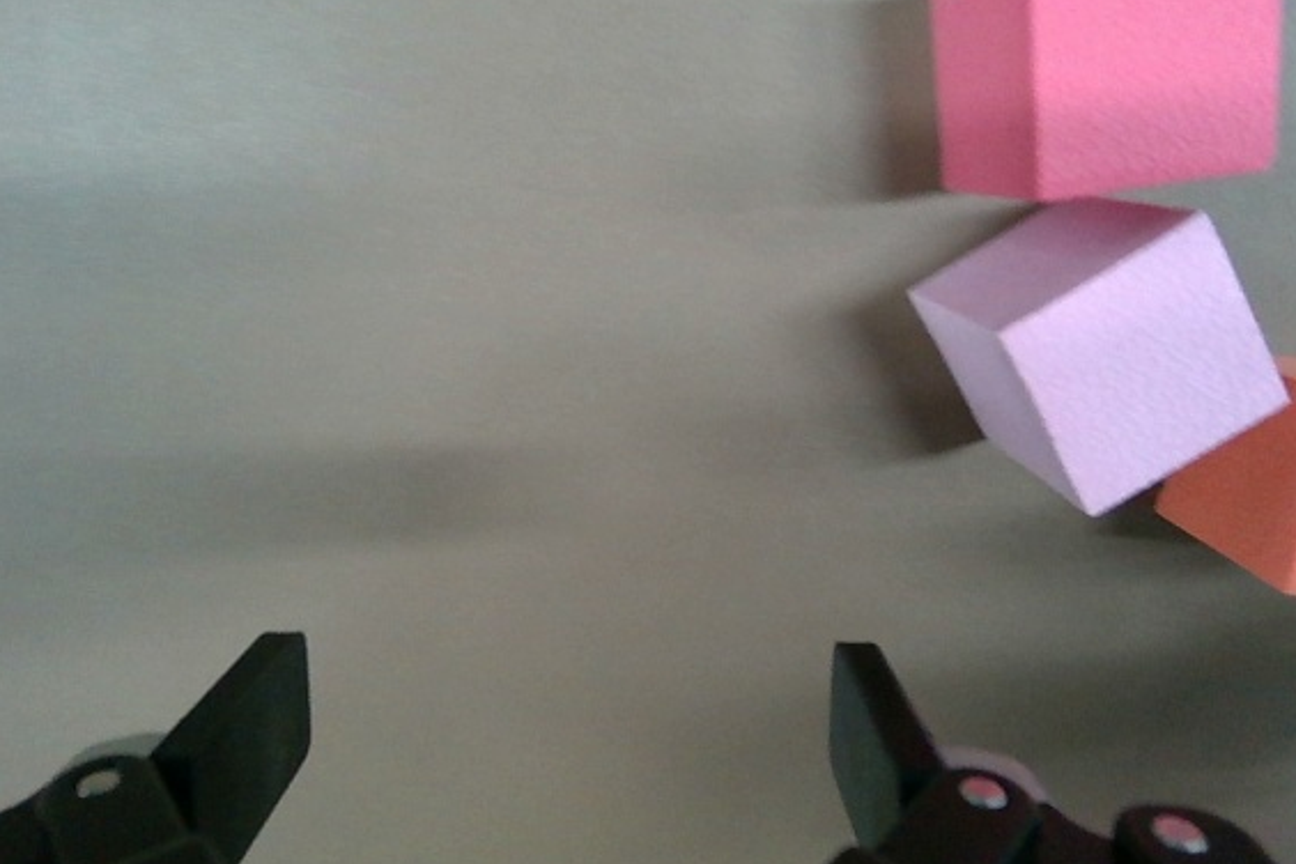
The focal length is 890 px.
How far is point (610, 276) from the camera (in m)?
0.276
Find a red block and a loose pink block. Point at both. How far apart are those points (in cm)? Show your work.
Red block: at (1115, 54), depth: about 21.1 cm
Loose pink block: at (1097, 352), depth: about 22.7 cm
Offset across the image: about 7.2 cm
Depth offset = 22.7 - 21.1 = 1.6 cm
Straight-line distance = sqrt(offset across the image^2 + depth offset^2) = sqrt(7.2^2 + 1.6^2) = 7.4 cm
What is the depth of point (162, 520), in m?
0.288
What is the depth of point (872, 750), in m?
0.124
